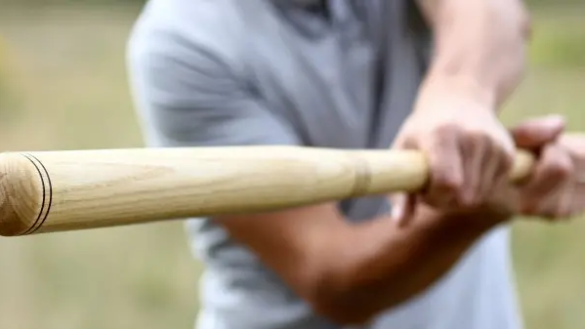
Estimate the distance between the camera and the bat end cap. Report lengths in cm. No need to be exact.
109
